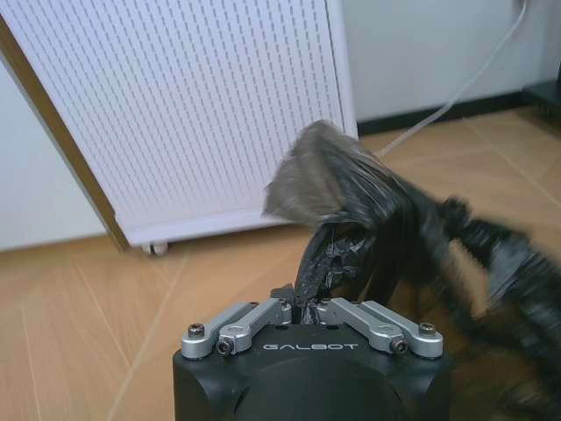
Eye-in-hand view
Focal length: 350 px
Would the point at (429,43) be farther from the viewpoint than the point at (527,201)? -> Yes
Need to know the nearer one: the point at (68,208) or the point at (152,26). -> point at (152,26)
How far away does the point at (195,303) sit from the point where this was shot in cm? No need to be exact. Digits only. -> 68
